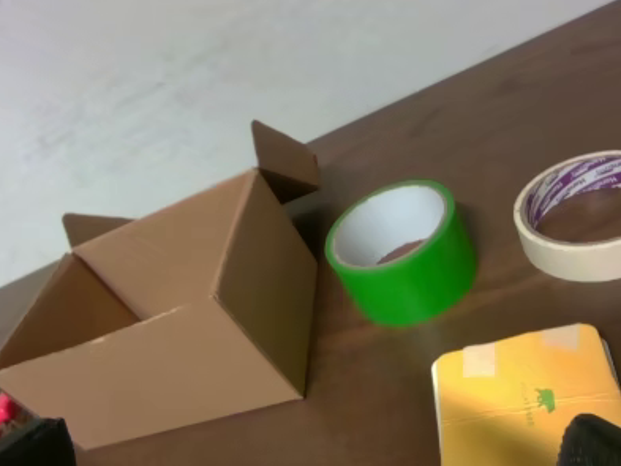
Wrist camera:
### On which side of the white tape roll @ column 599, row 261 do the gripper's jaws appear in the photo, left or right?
left

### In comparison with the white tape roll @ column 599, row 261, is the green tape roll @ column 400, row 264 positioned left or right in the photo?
left

